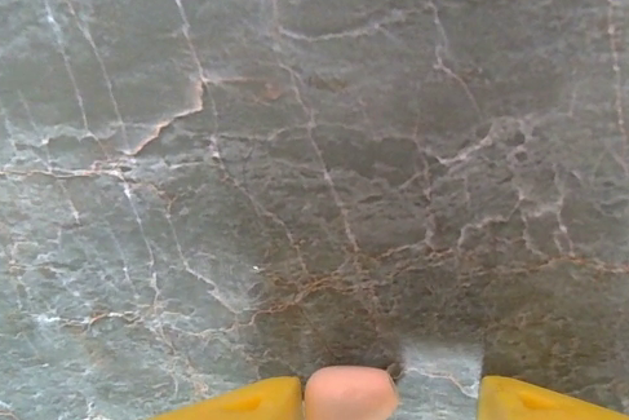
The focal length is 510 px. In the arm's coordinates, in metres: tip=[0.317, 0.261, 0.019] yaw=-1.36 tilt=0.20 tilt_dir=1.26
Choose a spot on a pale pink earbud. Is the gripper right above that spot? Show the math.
Pale pink earbud: pixel (348, 399)
Spot straight below the gripper: (390, 399)
Gap right in the picture ~ -0.006 m
Gap up in the picture ~ 0.003 m
Picture right, in the arm's axes = (cos(yaw), sin(yaw)) = (cos(-1.36), sin(-1.36)) = (0.209, -0.978)
Picture up, in the arm's axes = (-sin(yaw), cos(yaw)) = (0.978, 0.209)
Move = gap right * picture right + gap up * picture up = -0.006 * (0.209, -0.978) + 0.003 * (0.978, 0.209) = (0.002, 0.006) m
Target = tip + move = (0.317, 0.261) + (0.002, 0.006) = (0.319, 0.267) m
Distance to move = sqrt(0.002**2 + 0.006**2) = 0.006 m
Lined up (within 0.02 m)? 0.006 < 0.02, so yes
